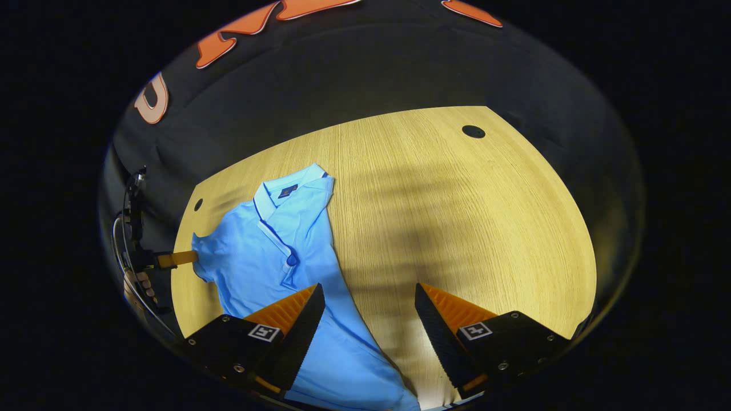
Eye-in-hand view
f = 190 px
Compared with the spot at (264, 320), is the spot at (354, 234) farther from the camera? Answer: Yes
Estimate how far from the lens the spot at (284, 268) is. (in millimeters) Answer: 222 mm
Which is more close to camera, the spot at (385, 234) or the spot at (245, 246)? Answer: The spot at (385, 234)
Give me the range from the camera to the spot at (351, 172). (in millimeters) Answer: 326 mm
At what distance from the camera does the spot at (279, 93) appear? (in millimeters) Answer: 297 mm
